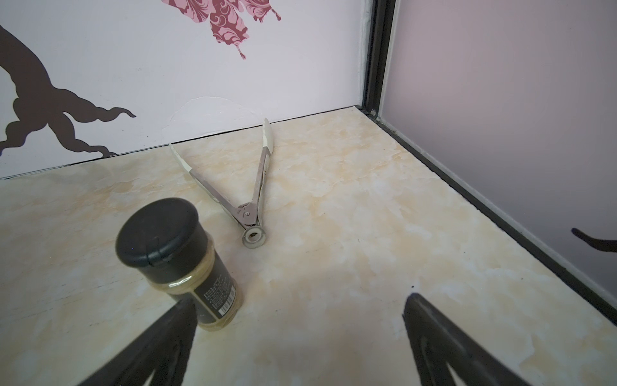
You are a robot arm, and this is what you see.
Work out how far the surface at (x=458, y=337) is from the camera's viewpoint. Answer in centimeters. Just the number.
6.7
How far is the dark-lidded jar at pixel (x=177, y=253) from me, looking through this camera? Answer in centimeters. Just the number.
11.3
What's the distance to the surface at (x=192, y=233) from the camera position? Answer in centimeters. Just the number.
11.8
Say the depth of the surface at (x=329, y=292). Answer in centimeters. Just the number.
18.9
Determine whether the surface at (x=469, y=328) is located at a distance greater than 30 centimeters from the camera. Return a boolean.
False
